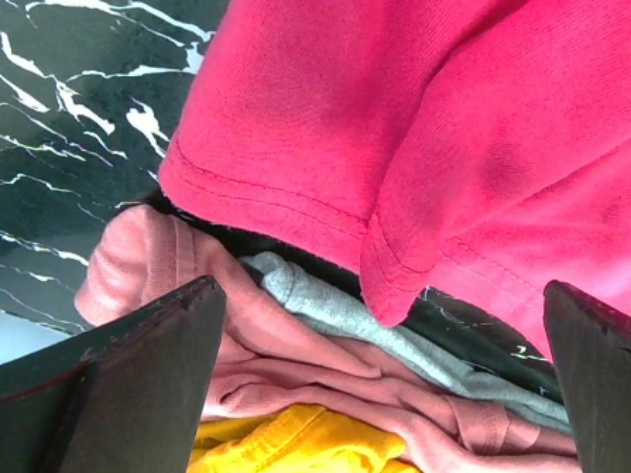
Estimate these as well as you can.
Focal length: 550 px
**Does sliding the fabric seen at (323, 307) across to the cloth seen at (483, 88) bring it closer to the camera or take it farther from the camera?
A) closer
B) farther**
A

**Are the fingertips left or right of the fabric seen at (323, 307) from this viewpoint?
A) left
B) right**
B

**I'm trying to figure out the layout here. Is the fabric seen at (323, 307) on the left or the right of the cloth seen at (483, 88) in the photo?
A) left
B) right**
A

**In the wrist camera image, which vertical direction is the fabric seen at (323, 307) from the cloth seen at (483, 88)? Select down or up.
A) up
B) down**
B

